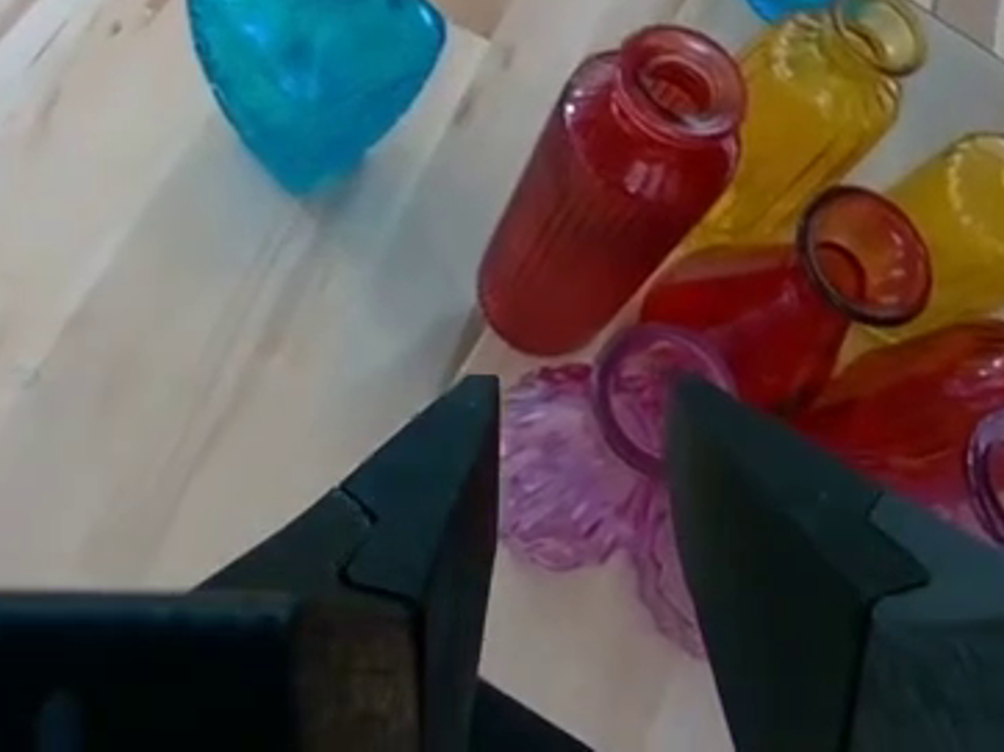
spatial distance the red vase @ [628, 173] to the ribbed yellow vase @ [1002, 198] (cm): 14.9
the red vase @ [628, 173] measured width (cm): 5.0
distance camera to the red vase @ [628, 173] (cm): 23.9
